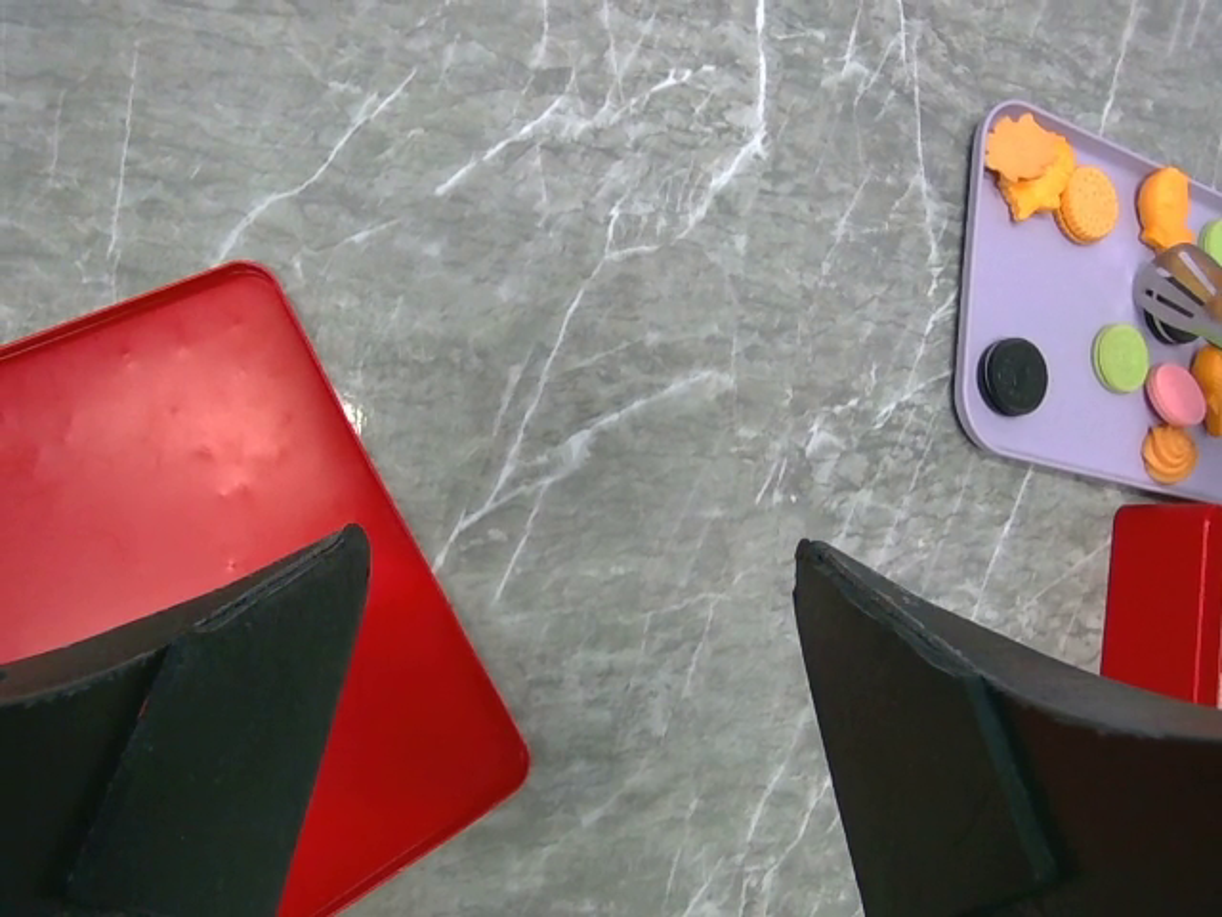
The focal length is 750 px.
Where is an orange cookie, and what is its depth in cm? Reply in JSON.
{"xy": [1089, 211], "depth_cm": 46.6}
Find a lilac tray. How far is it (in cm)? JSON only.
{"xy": [1041, 287], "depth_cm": 46.3}
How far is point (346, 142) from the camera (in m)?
0.323
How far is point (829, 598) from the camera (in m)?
0.125
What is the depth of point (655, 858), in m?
0.351
